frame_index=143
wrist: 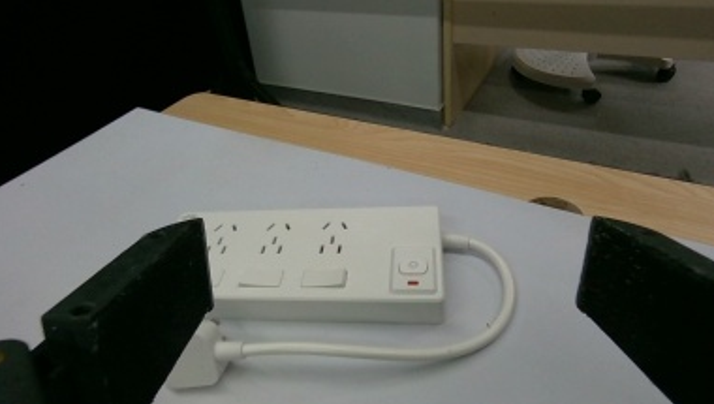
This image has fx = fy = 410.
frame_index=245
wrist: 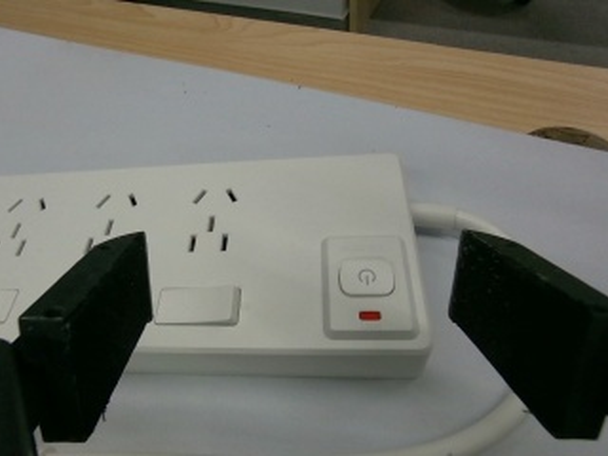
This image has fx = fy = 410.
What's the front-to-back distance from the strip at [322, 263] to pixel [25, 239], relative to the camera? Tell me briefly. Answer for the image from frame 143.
Close to 11.0 cm.
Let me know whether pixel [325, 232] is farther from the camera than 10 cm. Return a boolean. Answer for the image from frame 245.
true
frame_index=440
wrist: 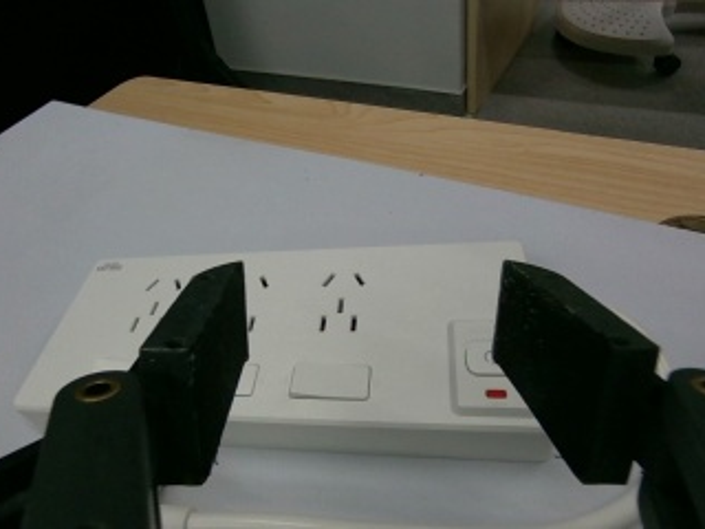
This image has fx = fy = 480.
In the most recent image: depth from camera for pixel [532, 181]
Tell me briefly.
Around 30.4 cm.
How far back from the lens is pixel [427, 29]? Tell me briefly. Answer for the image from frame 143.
135.5 cm from the camera.
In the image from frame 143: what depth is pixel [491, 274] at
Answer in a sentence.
That's 28.1 cm.
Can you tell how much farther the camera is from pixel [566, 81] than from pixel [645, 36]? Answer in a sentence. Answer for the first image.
It's 46.1 cm farther away.
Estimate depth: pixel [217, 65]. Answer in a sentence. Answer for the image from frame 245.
It's 30.7 cm away.
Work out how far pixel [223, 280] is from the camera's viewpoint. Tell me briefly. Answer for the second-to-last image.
14.6 cm or so.
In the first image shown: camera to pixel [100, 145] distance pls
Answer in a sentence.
I'd estimate 51.1 cm.
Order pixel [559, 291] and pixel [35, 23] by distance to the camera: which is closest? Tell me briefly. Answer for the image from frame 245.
Pixel [559, 291], I think.
